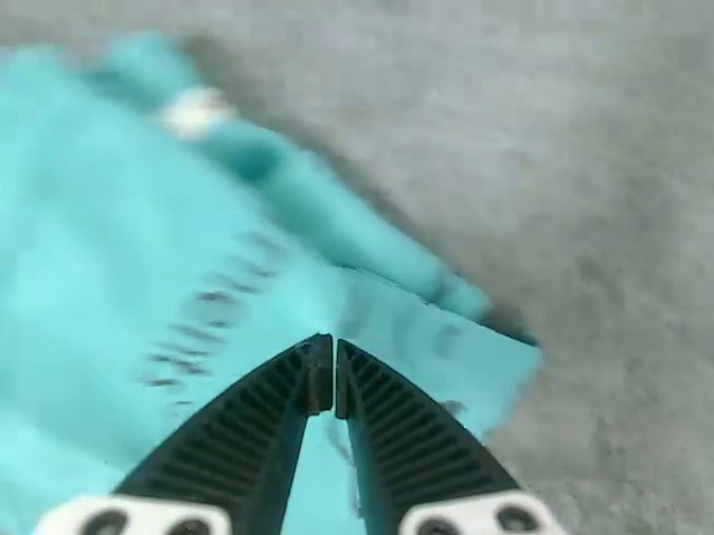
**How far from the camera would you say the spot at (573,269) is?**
6.9 inches.

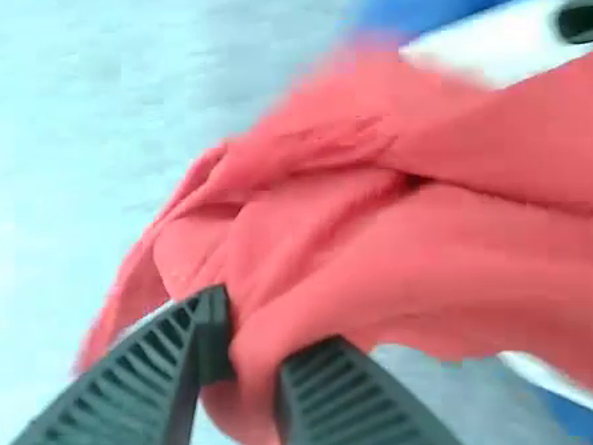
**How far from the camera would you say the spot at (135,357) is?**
4.1 inches.

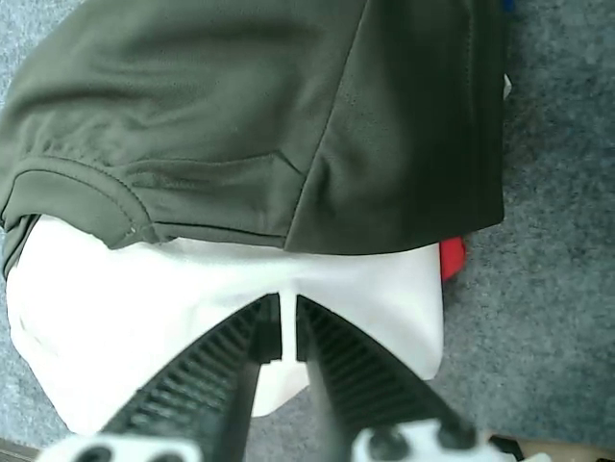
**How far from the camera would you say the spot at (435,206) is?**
6.9 inches.

